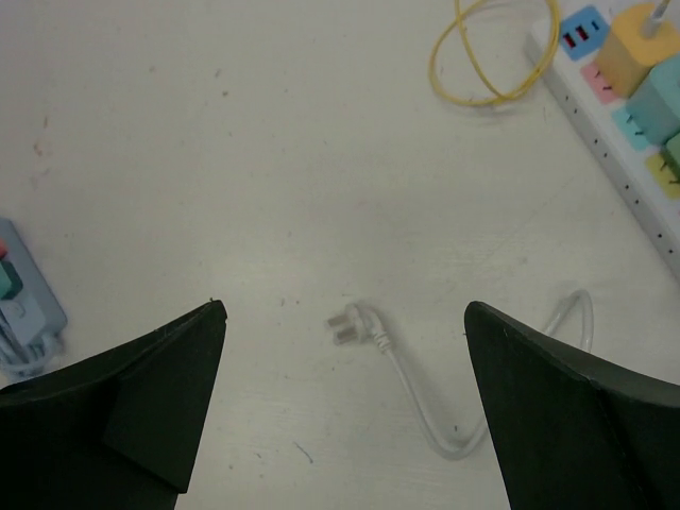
[request] distance from camera to the spot at column 257, row 174 in m?
[reply] 0.418m.
[request] How far is the spot at column 334, row 150 to the spot at column 589, row 408 in m?
[reply] 0.355m.
[request] Can you estimate how far the spot at column 626, row 463 is from the spot at column 587, row 255 in m?
[reply] 0.301m.
[request] Work out how far the spot at column 589, row 408 is from the camera's viewpoint. (in m)
[reply] 0.072m.
[request] From where this photo was taken, how far away is the spot at column 532, row 323 in m?
[reply] 0.329m.
[request] So how far away from us is the spot at column 626, row 463 in this picture in m?
[reply] 0.063m.
